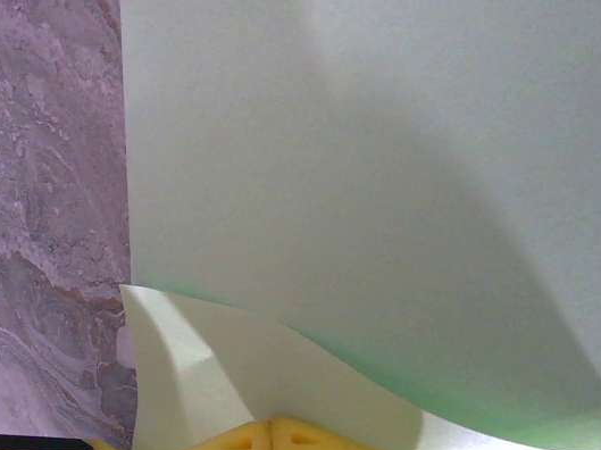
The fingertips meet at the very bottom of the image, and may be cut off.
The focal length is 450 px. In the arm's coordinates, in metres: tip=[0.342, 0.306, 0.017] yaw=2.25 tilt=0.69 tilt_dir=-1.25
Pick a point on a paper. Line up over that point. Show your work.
Paper: at (381, 205)
Going straight down, the gripper lands at: (277, 437)
Gap right in the image ≈ 0.022 m
Gap up in the image ≈ 0.050 m
Image right, in the arm's axes = (cos(yaw), sin(yaw)) = (cos(2.25), sin(2.25)) = (-0.628, 0.778)
Image up, in the arm's axes = (-sin(yaw), cos(yaw)) = (-0.778, -0.628)
Move = gap right × image right + gap up × image up = 0.022 × (-0.628, 0.778) + 0.050 × (-0.778, -0.628) = (-0.053, -0.014) m
Target = tip + move = (0.342, 0.306) + (-0.053, -0.014) = (0.289, 0.292) m
Distance to move = √((-0.053)² + (-0.014)²) = 0.055 m
Lined up to begin with (within 0.02 m)? 0.055 ≥ 0.02, so no
